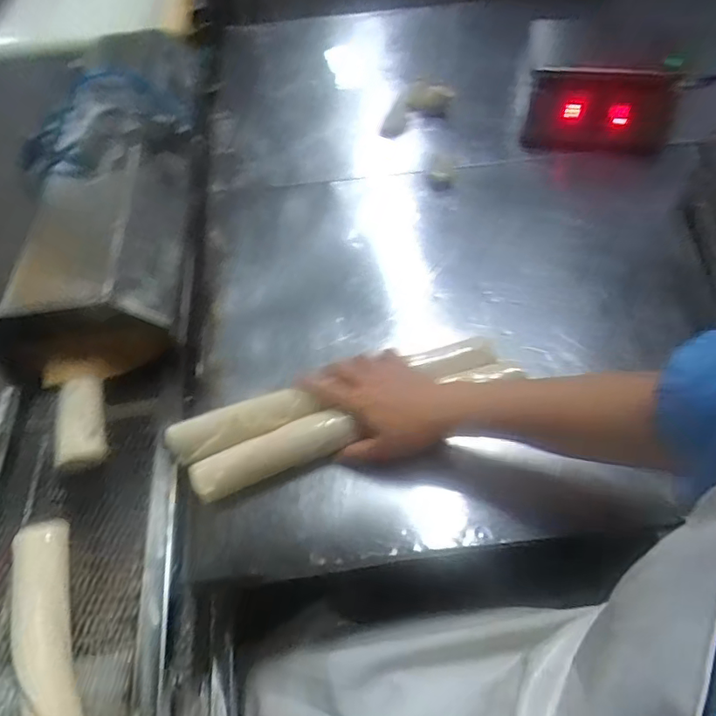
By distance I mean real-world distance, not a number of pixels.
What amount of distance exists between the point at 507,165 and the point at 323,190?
29.3 cm

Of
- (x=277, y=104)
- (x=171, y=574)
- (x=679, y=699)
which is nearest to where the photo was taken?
(x=679, y=699)

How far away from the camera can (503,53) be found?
1096 mm

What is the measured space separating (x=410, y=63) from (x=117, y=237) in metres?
0.660

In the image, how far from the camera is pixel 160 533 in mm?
577

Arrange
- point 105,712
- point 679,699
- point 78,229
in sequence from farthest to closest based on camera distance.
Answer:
point 78,229, point 105,712, point 679,699

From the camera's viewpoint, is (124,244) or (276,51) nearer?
(124,244)

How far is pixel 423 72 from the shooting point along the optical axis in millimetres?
1058

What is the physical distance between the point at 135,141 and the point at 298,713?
750mm

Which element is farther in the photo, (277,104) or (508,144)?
(277,104)

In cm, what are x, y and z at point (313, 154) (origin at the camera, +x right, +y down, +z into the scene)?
(-7.5, -34.9, 96.3)

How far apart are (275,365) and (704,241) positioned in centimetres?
55.8

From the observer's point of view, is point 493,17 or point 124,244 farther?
point 493,17

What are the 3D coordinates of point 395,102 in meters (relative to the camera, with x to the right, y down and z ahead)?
(0.063, -0.436, 0.960)

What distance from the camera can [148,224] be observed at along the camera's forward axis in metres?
0.737

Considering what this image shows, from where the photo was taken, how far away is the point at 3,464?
2.030 ft

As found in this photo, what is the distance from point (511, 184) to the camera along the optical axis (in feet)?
2.850

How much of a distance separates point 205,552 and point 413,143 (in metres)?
0.712

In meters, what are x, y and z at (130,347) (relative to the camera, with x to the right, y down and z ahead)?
(-0.273, -0.013, 0.674)

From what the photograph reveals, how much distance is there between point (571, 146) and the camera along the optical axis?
88.6cm

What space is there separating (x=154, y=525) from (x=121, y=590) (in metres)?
0.068

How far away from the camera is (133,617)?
0.528m

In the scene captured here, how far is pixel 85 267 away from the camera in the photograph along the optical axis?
2.334ft
